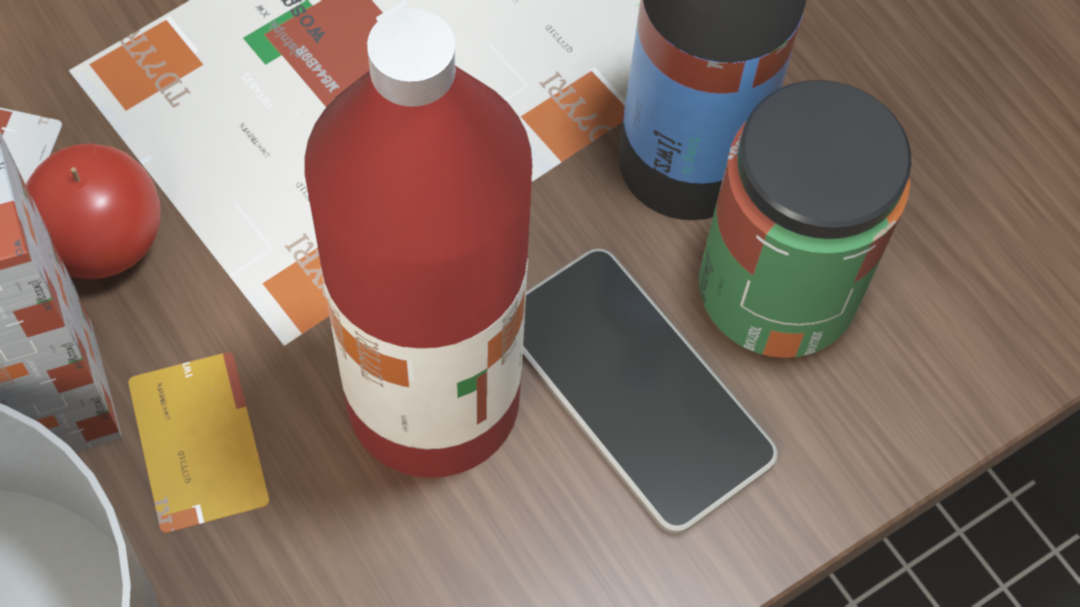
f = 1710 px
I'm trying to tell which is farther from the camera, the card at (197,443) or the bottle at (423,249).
the card
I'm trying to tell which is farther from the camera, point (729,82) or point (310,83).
point (310,83)
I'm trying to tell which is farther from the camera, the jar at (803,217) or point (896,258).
point (896,258)
